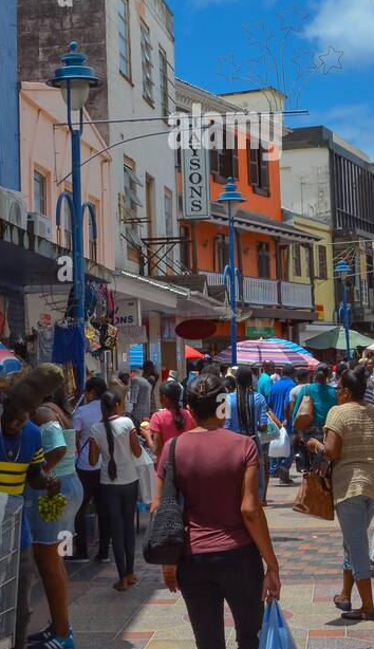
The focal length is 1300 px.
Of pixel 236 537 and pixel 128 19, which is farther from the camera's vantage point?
pixel 128 19

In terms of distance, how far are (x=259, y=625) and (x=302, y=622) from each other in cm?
330

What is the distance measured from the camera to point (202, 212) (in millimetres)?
34636

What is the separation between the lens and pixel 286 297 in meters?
47.4

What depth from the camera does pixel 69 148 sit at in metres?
22.9

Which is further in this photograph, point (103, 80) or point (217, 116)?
point (217, 116)

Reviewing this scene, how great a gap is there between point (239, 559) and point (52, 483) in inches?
74.5

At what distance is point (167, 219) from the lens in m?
33.0

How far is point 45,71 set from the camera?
1093 inches

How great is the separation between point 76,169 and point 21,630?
804 centimetres

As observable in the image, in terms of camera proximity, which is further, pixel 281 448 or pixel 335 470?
pixel 281 448

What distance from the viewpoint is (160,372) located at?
102 feet

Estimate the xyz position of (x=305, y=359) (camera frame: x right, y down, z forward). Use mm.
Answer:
(2140, 630, 23594)

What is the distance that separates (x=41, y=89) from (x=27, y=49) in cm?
830

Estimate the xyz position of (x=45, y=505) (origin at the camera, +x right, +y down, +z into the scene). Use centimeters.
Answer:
(-79, 101, 751)

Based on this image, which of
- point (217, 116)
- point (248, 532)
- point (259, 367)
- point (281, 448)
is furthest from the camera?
point (217, 116)

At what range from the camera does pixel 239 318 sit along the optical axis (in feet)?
112

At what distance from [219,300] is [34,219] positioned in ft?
68.4

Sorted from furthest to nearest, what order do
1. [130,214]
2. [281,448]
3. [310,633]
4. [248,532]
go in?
[130,214], [281,448], [310,633], [248,532]

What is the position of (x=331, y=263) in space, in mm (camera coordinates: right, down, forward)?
(6498, -2730, 58605)

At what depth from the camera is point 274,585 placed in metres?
5.79

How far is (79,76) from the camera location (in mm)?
13640

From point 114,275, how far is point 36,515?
46.2ft
